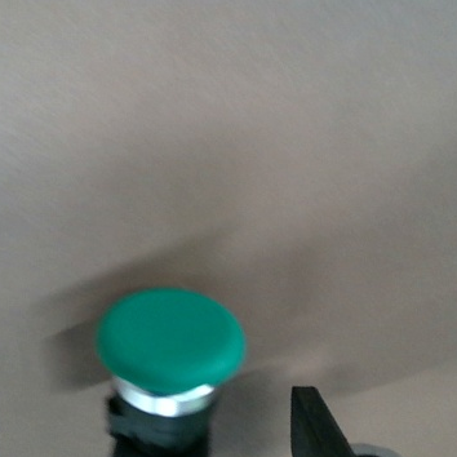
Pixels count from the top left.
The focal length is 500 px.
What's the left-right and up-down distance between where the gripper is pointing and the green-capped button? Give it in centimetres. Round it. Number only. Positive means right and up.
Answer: (+1, +3)
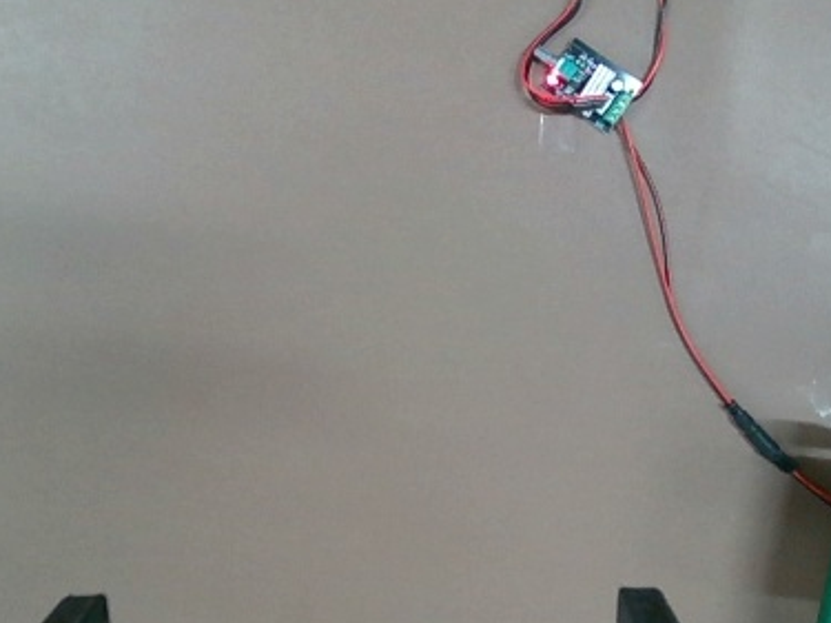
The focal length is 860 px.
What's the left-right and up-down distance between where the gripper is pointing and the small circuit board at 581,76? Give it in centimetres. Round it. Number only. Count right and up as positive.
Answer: (+10, +16)
